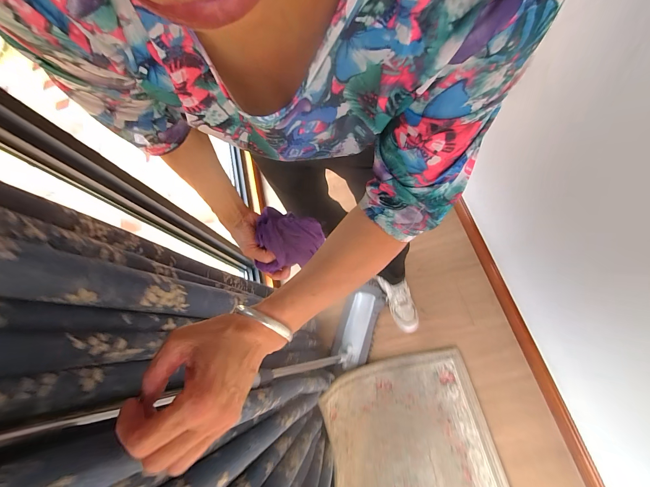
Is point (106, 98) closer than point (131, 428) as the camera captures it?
No

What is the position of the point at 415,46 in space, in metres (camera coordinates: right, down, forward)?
(0.058, -0.126, 0.177)

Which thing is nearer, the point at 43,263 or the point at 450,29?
the point at 450,29

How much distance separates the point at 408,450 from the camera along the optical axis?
90.1cm

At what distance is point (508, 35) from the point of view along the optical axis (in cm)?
16.7

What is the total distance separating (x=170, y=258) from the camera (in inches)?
19.51

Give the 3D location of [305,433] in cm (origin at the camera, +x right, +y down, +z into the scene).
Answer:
(-4.9, 48.4, 70.2)

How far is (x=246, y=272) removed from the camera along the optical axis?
3.613 feet

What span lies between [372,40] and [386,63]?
0.017 meters

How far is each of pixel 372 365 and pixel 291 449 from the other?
0.481m

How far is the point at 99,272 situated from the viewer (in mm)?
259

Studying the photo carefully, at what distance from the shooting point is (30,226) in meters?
0.240

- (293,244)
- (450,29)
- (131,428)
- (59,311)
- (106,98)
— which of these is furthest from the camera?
(293,244)

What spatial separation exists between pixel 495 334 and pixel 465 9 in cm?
106.0

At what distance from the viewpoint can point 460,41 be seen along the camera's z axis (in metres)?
0.166

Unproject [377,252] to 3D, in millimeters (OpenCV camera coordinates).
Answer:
(56, 10, 295)

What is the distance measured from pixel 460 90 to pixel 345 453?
1.046 metres

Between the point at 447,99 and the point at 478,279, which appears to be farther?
the point at 478,279

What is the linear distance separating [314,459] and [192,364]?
0.662 m

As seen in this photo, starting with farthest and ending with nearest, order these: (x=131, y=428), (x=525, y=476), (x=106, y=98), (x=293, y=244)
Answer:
(x=525, y=476), (x=293, y=244), (x=106, y=98), (x=131, y=428)

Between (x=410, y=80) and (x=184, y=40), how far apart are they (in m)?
0.158

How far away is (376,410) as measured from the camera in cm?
95.0

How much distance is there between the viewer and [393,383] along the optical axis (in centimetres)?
98.2
